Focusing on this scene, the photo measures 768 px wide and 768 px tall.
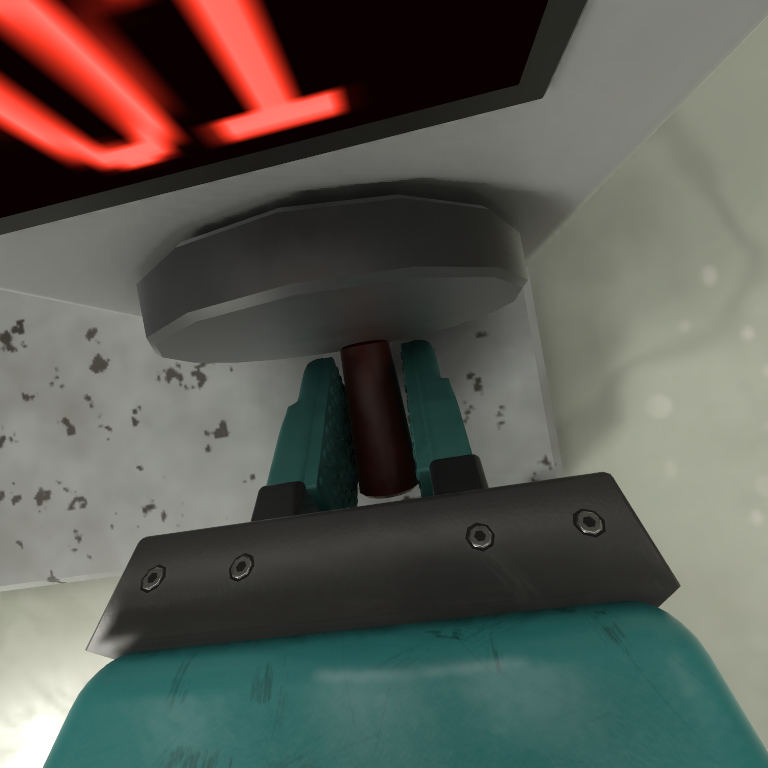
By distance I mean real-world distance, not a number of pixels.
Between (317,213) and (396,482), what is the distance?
3.41 inches

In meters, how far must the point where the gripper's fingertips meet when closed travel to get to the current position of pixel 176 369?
0.098

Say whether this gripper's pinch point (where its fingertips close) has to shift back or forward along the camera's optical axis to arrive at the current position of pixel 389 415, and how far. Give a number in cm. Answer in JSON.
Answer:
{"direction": "back", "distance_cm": 1.8}

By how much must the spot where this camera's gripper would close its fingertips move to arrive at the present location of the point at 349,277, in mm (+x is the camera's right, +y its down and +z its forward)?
(-2, -16, -84)

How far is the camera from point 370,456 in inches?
4.43

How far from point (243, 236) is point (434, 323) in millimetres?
64

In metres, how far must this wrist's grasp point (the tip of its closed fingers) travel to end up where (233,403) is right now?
0.071

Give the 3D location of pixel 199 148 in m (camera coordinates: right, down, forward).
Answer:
(-0.018, -0.023, 0.034)

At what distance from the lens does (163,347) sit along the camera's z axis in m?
0.066

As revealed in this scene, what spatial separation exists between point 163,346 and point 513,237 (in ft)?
0.228

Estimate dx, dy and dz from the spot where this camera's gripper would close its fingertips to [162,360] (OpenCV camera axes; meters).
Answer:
(-0.100, -0.013, 0.028)

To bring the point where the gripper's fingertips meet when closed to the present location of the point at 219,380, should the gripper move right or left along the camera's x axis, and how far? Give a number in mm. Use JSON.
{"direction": "left", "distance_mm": 73}

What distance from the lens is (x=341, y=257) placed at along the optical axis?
0.047 meters

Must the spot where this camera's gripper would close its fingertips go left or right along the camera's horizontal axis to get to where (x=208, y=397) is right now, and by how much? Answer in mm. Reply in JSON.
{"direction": "left", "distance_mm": 78}

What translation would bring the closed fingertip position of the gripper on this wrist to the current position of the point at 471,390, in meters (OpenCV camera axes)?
(0.040, 0.001, 0.015)

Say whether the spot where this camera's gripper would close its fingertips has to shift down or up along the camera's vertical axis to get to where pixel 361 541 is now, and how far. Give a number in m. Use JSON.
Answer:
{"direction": "down", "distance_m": 0.027}

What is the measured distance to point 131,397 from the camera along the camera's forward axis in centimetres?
16.1

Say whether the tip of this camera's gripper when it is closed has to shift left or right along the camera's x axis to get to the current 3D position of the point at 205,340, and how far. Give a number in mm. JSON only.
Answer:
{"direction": "left", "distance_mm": 32}

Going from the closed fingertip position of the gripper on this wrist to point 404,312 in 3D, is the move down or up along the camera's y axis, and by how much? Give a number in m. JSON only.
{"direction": "up", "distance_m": 0.017}

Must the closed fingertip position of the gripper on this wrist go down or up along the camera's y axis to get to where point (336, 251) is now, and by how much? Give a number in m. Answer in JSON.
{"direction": "up", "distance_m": 0.020}
